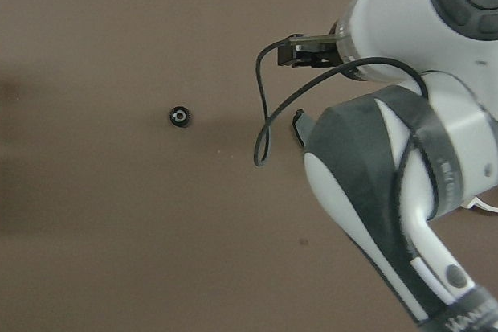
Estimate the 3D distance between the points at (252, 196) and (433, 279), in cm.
52.7
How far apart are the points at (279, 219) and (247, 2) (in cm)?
35.0
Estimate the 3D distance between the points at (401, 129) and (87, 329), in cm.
64.5
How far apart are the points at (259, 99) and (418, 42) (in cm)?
51.2
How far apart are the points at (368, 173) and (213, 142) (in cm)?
51.7
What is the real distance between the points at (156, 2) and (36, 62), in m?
0.216
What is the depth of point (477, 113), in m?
0.369
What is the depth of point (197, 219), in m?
0.853
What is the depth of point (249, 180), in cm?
85.9
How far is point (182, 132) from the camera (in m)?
0.869
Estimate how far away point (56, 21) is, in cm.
89.2
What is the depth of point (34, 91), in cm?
88.0
